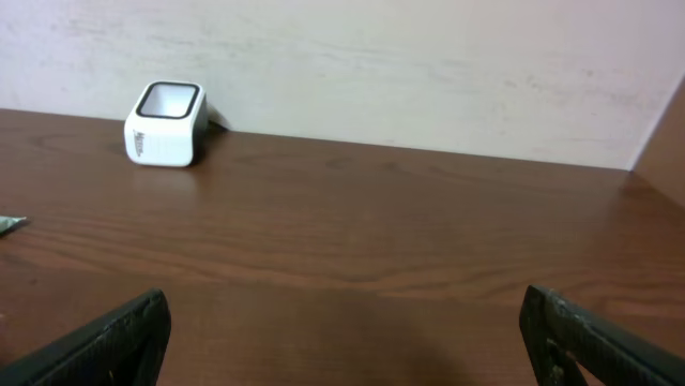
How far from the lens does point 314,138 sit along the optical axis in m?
0.62

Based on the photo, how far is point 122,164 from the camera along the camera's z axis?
474 mm

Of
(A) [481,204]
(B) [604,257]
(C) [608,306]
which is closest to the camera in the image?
(C) [608,306]

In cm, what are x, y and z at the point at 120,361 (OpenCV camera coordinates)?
(-5.0, 3.9, 7.8)

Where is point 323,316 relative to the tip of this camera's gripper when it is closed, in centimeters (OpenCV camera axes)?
(-1.3, 7.1, 20.0)

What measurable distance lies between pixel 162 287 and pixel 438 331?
242 mm

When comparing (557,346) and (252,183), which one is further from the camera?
(252,183)

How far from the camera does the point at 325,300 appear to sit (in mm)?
310

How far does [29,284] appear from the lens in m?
0.29

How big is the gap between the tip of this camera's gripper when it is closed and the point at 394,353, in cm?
20.3

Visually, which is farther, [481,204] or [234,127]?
[234,127]

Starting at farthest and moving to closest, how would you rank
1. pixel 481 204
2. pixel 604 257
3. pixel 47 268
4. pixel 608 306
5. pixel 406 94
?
pixel 406 94, pixel 481 204, pixel 604 257, pixel 608 306, pixel 47 268

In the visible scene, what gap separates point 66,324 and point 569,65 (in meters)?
0.72

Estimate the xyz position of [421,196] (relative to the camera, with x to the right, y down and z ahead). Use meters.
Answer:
(0.113, 0.007, 0.481)

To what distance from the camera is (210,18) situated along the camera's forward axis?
0.52 m

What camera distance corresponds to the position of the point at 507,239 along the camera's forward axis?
41.7cm

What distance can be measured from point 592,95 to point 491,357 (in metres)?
0.52

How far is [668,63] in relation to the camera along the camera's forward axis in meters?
0.56

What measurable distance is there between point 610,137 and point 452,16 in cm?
37.3

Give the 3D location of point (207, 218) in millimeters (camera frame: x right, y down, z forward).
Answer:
(-150, 30, 393)

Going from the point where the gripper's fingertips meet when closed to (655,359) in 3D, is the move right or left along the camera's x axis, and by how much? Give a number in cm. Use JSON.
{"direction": "right", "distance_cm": 5.3}

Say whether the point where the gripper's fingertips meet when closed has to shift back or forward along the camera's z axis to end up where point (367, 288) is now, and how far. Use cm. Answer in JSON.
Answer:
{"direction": "forward", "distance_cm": 23.1}

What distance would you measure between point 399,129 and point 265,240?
0.34 metres

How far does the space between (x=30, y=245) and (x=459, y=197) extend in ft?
1.62

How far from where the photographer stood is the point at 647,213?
0.51 m

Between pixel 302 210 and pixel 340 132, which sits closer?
pixel 302 210

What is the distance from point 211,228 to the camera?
0.38m
